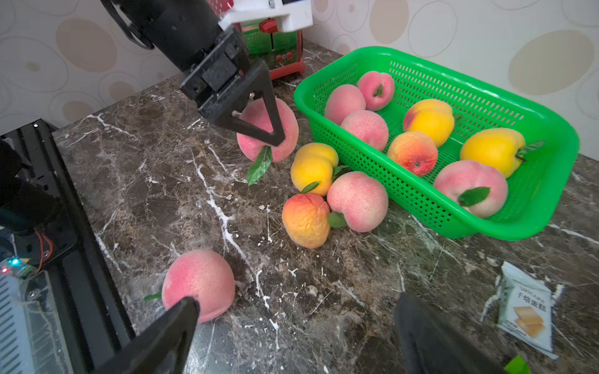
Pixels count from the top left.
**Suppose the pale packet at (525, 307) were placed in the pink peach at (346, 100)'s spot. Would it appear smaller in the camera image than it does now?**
yes

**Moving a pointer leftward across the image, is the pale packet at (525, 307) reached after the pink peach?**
no

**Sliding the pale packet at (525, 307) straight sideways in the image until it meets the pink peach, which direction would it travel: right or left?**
left

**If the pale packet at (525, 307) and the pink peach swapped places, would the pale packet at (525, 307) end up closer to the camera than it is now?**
no

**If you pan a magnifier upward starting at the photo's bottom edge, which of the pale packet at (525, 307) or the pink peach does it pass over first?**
the pale packet

